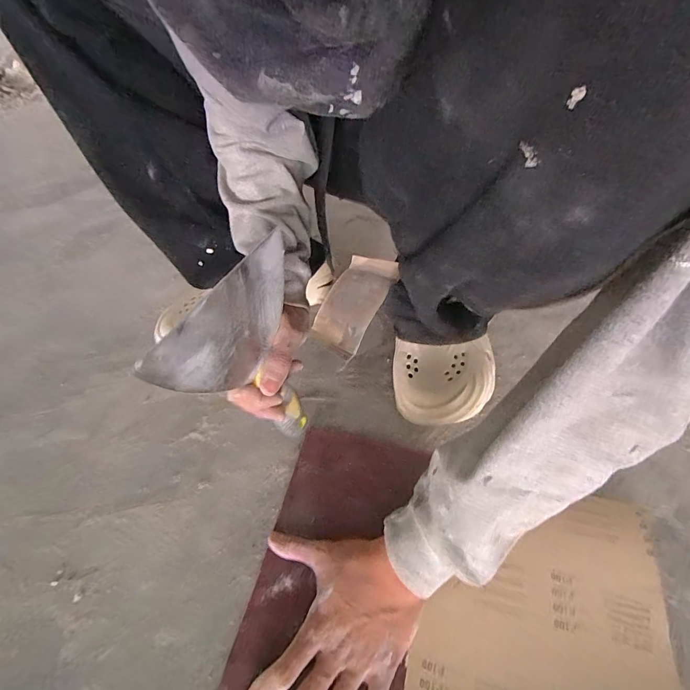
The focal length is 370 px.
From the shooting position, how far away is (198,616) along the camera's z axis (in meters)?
0.317

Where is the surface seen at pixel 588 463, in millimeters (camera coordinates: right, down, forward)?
(135, 66, 204)

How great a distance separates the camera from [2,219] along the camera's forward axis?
72.0 centimetres

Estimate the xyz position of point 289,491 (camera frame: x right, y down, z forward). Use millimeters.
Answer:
(-57, 150, 377)

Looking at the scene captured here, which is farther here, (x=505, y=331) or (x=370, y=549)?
(x=505, y=331)

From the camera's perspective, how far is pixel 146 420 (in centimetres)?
43.4

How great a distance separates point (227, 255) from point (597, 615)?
1.651 feet

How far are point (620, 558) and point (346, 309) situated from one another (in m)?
0.373

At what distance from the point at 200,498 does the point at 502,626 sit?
0.299 metres

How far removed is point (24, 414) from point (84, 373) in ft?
0.251

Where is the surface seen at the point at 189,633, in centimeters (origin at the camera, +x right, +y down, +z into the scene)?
(-13.1, 24.3, 31.0)

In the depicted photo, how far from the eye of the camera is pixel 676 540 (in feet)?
1.119

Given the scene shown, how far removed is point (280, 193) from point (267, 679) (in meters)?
0.389

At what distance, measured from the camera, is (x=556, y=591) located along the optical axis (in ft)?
1.037

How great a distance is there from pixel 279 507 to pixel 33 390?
0.362 m

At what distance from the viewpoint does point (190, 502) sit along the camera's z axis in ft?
1.236

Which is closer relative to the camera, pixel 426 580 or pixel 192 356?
pixel 192 356

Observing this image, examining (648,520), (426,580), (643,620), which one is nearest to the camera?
(426,580)

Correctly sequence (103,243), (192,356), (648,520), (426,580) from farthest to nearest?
(103,243), (648,520), (426,580), (192,356)

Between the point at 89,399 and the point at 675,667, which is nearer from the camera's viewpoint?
the point at 675,667

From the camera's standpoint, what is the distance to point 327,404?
0.443 metres

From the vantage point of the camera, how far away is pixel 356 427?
16.82 inches

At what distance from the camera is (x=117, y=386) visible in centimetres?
46.1
